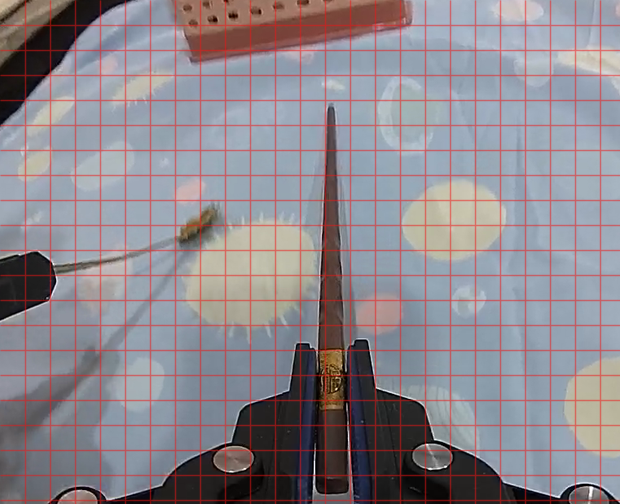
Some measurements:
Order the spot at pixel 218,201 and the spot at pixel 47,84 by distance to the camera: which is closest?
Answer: That's the spot at pixel 218,201.
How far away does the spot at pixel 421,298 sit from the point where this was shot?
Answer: The spot at pixel 421,298 sits about 19.6 cm away.
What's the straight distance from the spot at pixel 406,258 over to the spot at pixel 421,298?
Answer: Estimated: 2.2 cm.
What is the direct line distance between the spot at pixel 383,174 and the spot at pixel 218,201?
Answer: That's roughly 8.8 cm.
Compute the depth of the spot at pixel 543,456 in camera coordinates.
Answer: About 14.3 cm.
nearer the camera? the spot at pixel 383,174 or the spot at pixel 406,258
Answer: The spot at pixel 406,258, by the look of it.
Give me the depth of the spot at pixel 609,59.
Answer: That's 26.0 cm.
